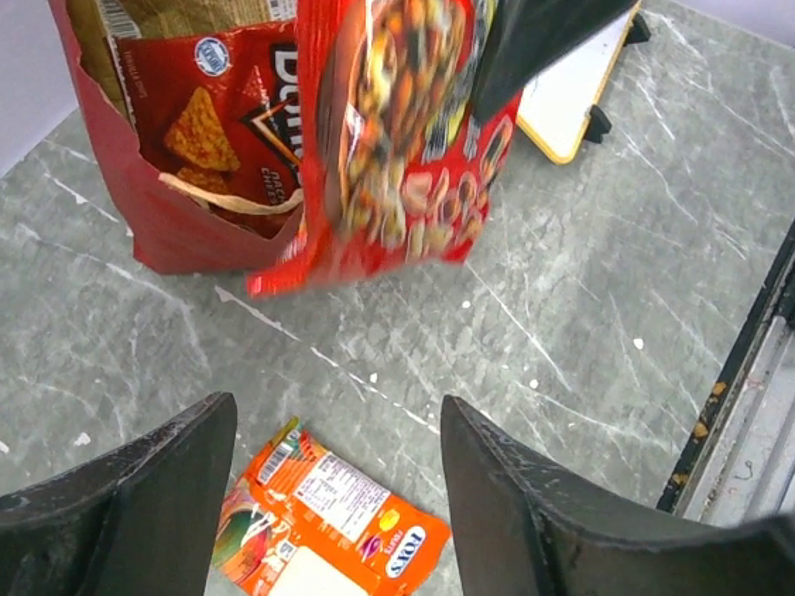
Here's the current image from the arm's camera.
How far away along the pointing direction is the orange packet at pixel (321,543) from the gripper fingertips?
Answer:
~3 in
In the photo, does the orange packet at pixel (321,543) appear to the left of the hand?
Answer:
yes
